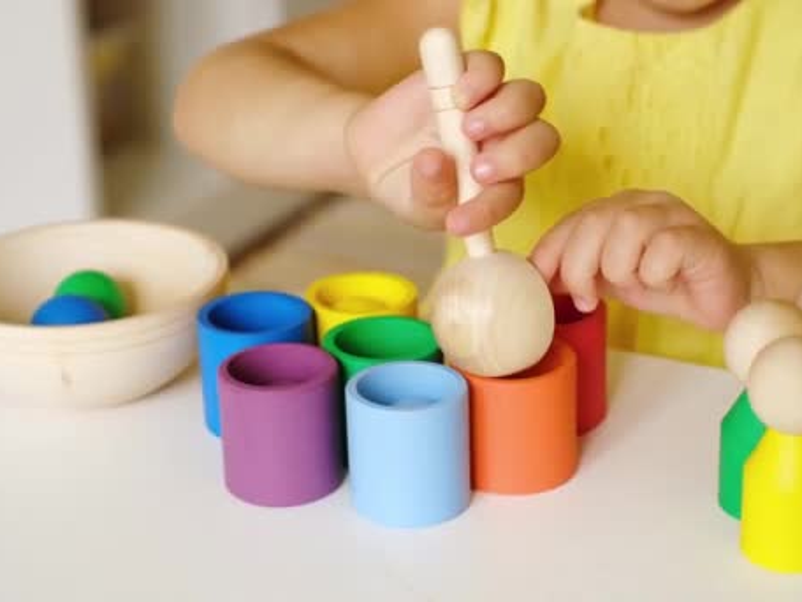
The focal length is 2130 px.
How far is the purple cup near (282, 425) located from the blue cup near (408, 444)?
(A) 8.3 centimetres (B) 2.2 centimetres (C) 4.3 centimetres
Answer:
C
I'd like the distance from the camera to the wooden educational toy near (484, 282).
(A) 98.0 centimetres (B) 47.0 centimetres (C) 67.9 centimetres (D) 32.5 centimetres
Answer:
C
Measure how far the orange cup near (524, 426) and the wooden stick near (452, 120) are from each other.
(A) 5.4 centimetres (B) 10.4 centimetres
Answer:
B
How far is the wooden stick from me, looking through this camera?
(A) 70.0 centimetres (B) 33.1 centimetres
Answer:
A
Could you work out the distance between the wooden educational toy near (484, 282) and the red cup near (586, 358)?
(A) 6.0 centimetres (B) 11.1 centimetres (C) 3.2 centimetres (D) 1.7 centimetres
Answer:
A
